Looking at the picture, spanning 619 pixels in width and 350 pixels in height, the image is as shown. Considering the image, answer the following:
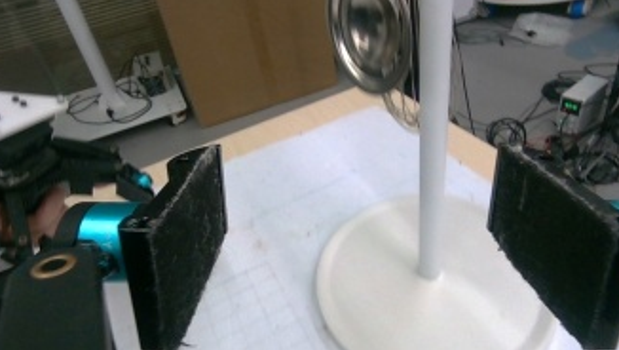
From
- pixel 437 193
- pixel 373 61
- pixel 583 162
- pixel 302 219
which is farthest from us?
pixel 583 162

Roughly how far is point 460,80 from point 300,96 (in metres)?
0.79

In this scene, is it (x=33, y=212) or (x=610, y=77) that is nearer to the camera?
(x=33, y=212)

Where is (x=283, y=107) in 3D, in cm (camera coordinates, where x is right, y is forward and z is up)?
(-12.5, 202.8, 33.4)

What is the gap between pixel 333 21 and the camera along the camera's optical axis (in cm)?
22.7

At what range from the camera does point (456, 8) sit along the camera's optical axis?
7.672 ft

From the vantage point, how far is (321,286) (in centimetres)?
38.3

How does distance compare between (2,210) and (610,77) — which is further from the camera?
(610,77)

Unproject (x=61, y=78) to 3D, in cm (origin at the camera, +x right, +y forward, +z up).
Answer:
(-138.9, 229.8, 54.0)

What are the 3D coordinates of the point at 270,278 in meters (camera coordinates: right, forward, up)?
(-0.038, 0.414, -0.102)

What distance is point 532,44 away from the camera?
7.015ft

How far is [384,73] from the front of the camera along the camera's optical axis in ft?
0.72

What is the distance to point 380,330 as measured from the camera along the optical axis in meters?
0.34

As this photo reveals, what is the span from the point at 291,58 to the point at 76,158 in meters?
1.70

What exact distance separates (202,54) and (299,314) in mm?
1619

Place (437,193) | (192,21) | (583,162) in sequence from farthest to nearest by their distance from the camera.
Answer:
(192,21) → (583,162) → (437,193)

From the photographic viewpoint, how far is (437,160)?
0.942 feet

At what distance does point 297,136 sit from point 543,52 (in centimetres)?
197.7

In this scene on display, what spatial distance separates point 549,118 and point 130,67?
214.1 cm

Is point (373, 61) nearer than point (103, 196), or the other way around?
point (373, 61)

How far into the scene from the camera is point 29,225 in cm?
32.5

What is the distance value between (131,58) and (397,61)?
243.4 centimetres

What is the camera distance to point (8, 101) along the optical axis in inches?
12.15
